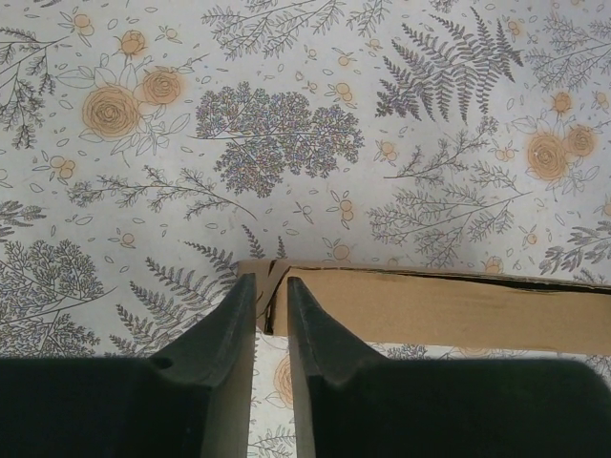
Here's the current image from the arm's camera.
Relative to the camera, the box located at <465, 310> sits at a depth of 18 cm.
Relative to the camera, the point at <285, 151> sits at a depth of 32 cm.
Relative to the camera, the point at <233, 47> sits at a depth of 32 cm.
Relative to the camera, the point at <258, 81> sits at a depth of 32 cm.
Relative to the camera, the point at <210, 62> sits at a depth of 31 cm.
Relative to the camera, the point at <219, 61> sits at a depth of 31 cm.
